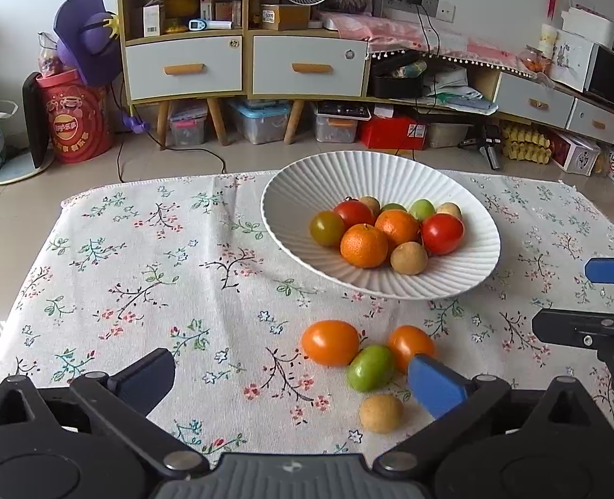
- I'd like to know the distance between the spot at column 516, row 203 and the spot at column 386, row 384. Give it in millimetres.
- Straight line: 346 mm.
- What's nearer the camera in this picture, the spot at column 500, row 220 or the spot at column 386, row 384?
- the spot at column 386, row 384
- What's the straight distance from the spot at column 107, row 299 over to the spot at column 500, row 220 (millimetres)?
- I'd say 423 mm.
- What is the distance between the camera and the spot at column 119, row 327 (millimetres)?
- Its depth is about 241 mm.
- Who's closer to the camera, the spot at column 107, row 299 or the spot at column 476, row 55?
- The spot at column 107, row 299 sits closer.
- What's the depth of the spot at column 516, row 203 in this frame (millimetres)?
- It's 429 mm away.
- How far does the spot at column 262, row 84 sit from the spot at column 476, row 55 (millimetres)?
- roughly 767 mm
